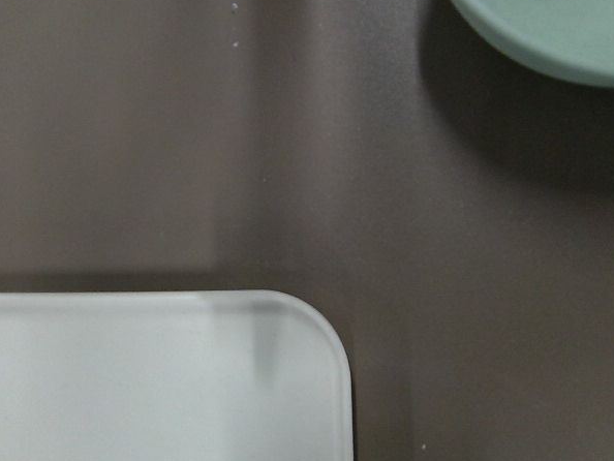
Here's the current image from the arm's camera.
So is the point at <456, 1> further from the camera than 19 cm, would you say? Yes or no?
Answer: No.
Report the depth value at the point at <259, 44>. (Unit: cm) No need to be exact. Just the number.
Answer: 21
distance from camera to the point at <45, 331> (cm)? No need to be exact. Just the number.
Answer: 23
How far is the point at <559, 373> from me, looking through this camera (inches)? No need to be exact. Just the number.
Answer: 7
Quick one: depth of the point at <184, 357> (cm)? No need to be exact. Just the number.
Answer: 21
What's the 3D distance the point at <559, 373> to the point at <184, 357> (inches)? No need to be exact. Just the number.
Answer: 6
